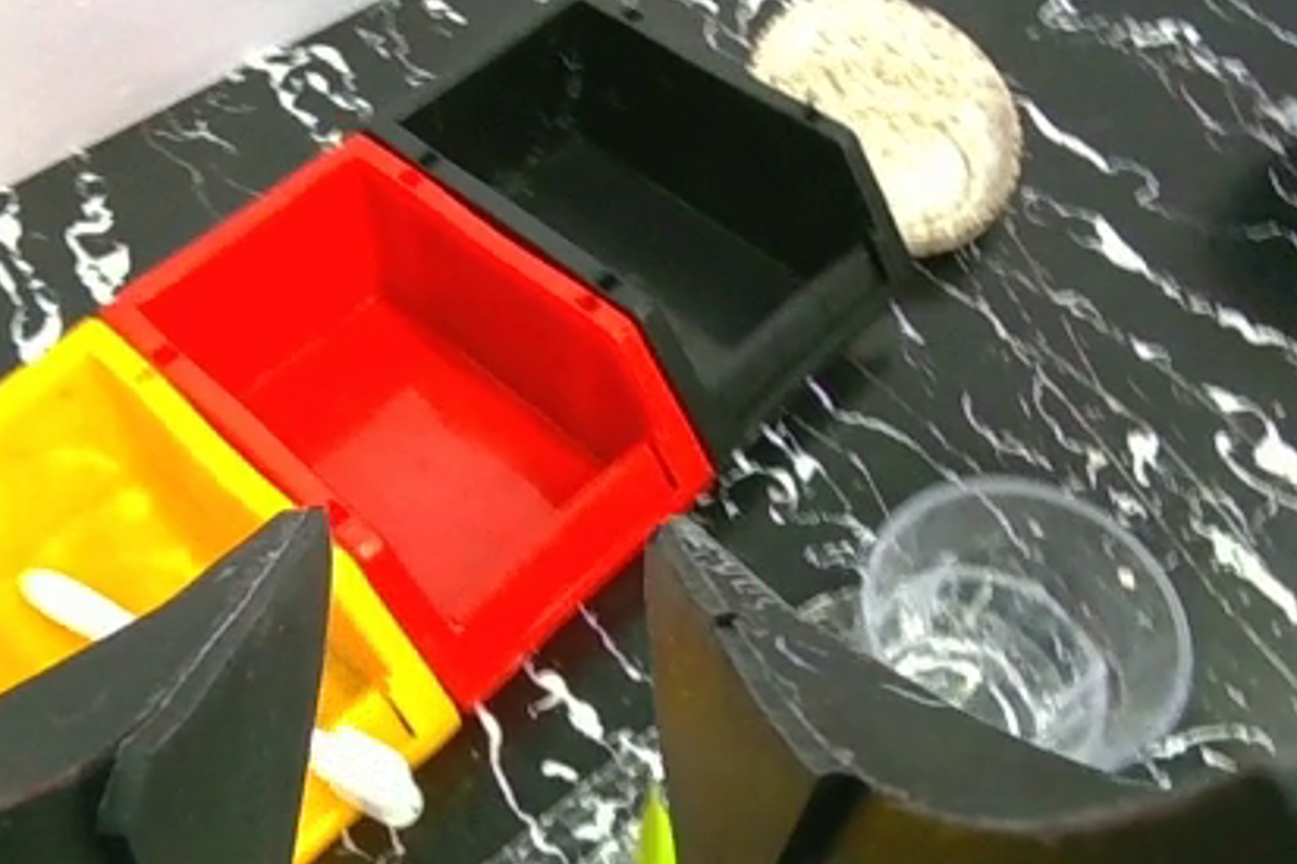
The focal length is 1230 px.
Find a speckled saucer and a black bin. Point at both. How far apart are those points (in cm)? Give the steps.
Speckled saucer: at (865, 58), depth ≈ 57.8 cm
Black bin: at (692, 193), depth ≈ 52.8 cm
Gap across the image ≈ 11.5 cm
Depth gap = 57.8 - 52.8 = 5.0 cm
Straight-line distance = √(gap across the image² + depth gap²) = √(11.5² + 5.0²) = 12.5 cm
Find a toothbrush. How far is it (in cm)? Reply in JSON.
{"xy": [372, 774], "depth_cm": 34.7}
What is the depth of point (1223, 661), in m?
0.405
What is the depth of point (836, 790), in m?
0.070
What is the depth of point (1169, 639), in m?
0.319
